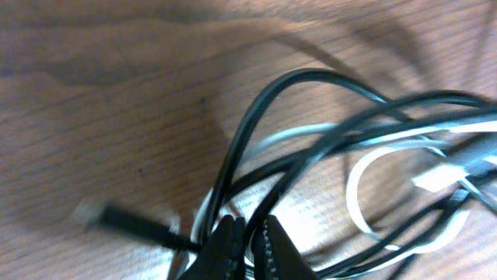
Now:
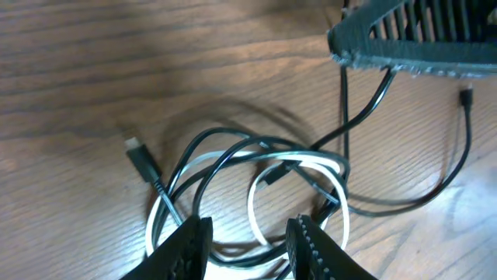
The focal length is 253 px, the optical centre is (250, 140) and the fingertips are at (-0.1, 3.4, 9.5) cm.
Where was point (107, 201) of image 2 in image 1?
[111, 190]
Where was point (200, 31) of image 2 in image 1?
out of view
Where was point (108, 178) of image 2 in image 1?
[111, 155]
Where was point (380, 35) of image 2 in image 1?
out of view
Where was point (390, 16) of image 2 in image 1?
out of view
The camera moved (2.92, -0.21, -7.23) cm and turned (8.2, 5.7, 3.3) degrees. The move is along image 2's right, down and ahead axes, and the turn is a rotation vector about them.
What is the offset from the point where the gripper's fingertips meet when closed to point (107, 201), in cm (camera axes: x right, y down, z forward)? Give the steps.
Match in image 1: (111, 190)
Lens distortion: small
With the camera's turn undone = (111, 190) rotated by (-8.2, -5.7, -3.3) degrees = (74, 243)
Disparity in y = 243 - 201 = 42 px
Pixels from centre = 243 - 140 = 103 px
Depth = (focal length * move down - pixels from centre * move ahead) / disparity = (253 * (-0.21) - 103 * (-7.23)) / 42 = (-53.13 - (-744.69)) / 42 = 691.56 / 42 = 16.5 cm
Right of the camera = (x - centre x) * depth / focal length = (107 - 250) * 16.5 / 253 = -9.3 cm
Down from the camera = (y - centre y) * depth / focal length = (201 - 140) * 16.5 / 253 = 4.0 cm
From the fingertips = (right, down, depth) - fingertips = (-9.3, 4.0, 16.5) - (-0.1, 3.4, 9.5) = (-9.2, 0.6, 7.0) cm
Would the fingertips close on that exact spot? no
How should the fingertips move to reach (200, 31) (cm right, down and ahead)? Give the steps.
Match in image 1: out of view, so can't triangulate
Depth ≈ 18.9 cm
Right of the camera = (x - centre x) * depth / focal length = (200 - 250) * 18.9 / 253 = -3.7 cm
Down from the camera = (y - centre y) * depth / focal length = (31 - 140) * 18.9 / 253 = -8.1 cm
From the fingertips = (right, down, depth) - fingertips = (-3.7, -8.1, 18.9) - (-0.1, 3.4, 9.5) = (-3.6, -11.5, 9.4) cm
Would the fingertips close on that exact spot? no
